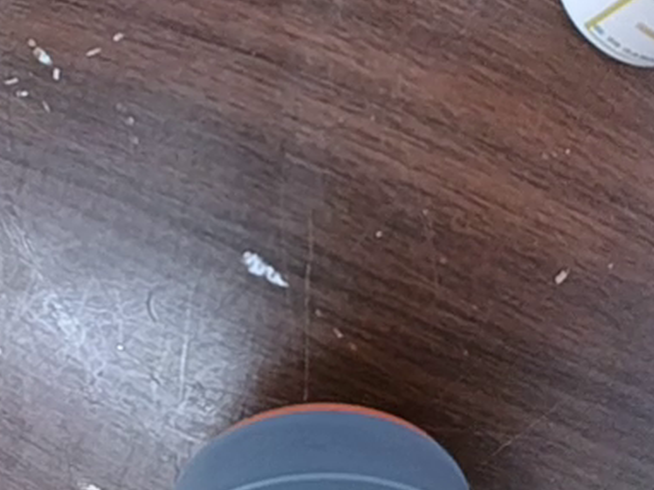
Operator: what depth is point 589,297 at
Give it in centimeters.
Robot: 10.0 cm.
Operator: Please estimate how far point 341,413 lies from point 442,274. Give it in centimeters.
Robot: 3.4 cm.
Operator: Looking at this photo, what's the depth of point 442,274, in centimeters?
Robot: 10.2 cm.
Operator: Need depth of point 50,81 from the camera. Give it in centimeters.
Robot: 10.4 cm.
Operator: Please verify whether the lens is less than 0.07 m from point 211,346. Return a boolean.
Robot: False
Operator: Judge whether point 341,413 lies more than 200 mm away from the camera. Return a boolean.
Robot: False
